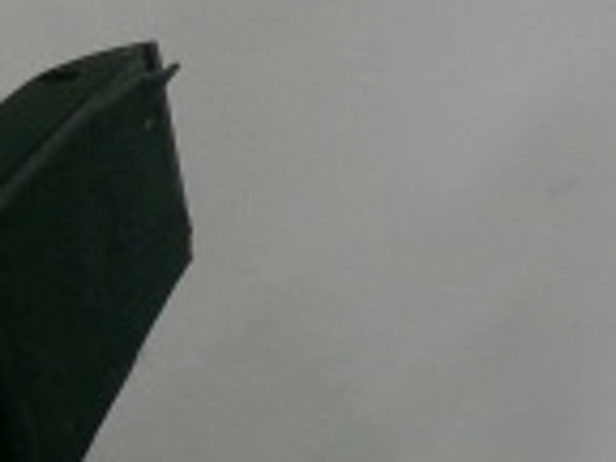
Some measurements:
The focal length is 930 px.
Operator: Tell me the distance from the viewpoint to the surface at column 23, row 314. Roughly is fine. Answer in a sentence.
Robot: Looking through the camera, the surface at column 23, row 314 is about 0.08 m away.
Operator: I want to know how far the surface at column 498, row 6 is from the surface at column 263, row 254. Roughly is fine. Answer in a sentence.
Robot: The Euclidean distance from the surface at column 498, row 6 to the surface at column 263, row 254 measures 0.08 m.
Operator: Distance of the surface at column 596, row 168 relative to the surface at column 19, row 438? Roughly is fine. Answer in a sentence.
Robot: Going straight from the surface at column 19, row 438 to the surface at column 596, row 168 covers 0.13 m.
Operator: Check whether the distance from the camera to the surface at column 263, row 254 is below 0.1 m. Reply YES or NO.
Robot: NO.
Operator: What is the distance between the surface at column 62, row 348 and the surface at column 216, row 280, measured point to point? Roughly is fine. Answer in a sentence.
Robot: Between the surface at column 62, row 348 and the surface at column 216, row 280, the distance is 0.09 m.
Operator: What is the depth value of the surface at column 596, row 168? Roughly is fine. Answer in a sentence.
Robot: The surface at column 596, row 168 lies at roughly 0.18 m from the camera.
